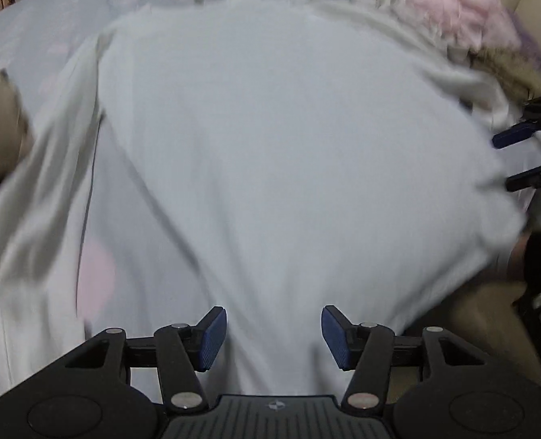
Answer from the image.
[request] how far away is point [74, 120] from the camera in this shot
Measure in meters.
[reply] 0.197 m
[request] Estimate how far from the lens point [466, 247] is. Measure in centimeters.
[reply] 23.4 cm
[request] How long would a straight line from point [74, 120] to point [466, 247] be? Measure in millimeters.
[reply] 356 mm
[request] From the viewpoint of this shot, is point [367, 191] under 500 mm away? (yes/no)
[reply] yes
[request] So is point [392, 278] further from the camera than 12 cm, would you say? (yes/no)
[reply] yes
